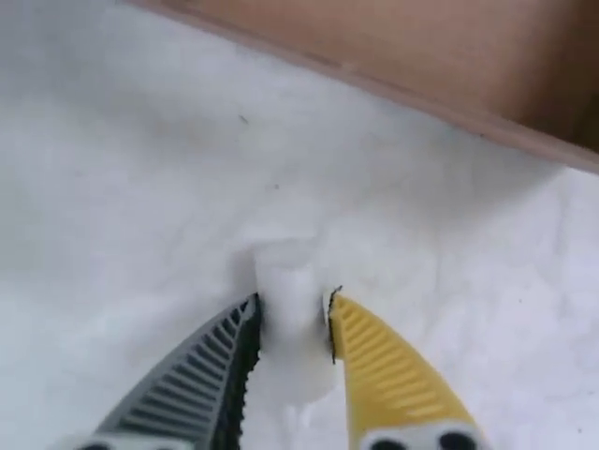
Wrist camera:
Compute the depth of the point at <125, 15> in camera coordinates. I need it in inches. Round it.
5 in
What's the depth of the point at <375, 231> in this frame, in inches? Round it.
6 in
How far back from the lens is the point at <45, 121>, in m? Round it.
0.12 m
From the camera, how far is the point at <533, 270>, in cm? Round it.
15 cm
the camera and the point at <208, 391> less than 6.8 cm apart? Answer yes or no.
no
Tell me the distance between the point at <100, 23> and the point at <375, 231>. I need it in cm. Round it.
10 cm
